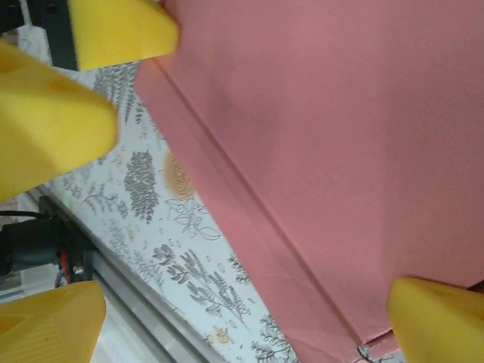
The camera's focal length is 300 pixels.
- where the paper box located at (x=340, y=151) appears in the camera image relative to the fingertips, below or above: above
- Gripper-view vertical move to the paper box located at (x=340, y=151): up
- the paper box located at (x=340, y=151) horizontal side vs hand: right
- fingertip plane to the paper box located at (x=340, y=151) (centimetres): 3
